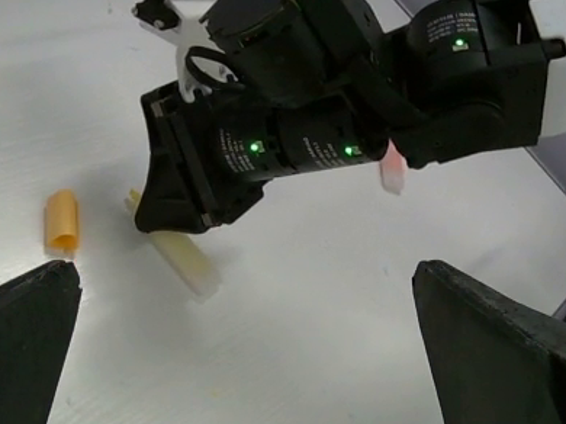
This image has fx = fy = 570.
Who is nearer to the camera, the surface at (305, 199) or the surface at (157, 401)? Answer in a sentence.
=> Comparing the surface at (305, 199) with the surface at (157, 401), the nearer to the camera is the surface at (157, 401).
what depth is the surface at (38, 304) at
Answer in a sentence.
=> The range from the camera to the surface at (38, 304) is 0.12 meters.
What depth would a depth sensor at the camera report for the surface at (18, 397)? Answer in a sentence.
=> In camera coordinates, the surface at (18, 397) has a depth of 0.11 meters.
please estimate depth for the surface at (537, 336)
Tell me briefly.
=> The depth at the surface at (537, 336) is 0.09 meters.
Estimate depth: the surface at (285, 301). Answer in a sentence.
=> The camera is separated from the surface at (285, 301) by 0.47 meters.
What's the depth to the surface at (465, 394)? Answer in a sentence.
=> The estimated depth of the surface at (465, 394) from the camera is 0.12 meters.
